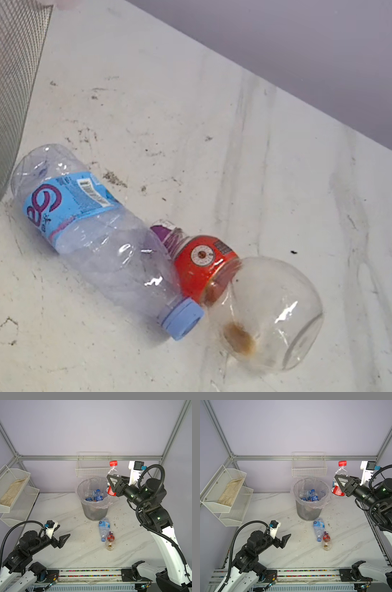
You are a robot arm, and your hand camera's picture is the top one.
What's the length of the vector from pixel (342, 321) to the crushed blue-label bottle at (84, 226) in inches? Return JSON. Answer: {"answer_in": 9.9}
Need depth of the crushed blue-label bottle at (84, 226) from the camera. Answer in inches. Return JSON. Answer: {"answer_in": 15.6}
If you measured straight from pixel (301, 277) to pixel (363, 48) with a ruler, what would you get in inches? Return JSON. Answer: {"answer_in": 18.0}
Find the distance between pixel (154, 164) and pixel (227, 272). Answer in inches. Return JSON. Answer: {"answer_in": 6.8}
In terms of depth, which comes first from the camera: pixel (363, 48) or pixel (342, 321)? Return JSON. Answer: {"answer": "pixel (342, 321)"}
